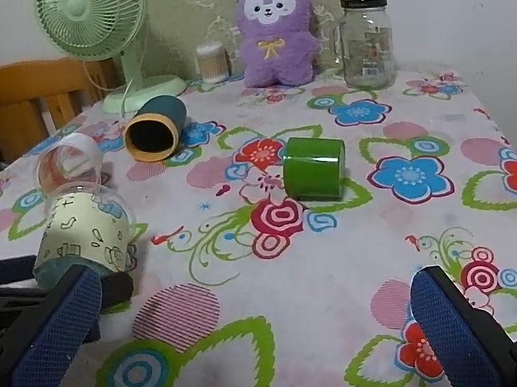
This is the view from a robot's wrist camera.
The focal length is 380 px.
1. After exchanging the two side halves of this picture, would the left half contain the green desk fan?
no
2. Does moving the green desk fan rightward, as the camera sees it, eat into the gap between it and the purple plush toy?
yes
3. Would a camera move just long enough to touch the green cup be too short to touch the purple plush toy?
yes
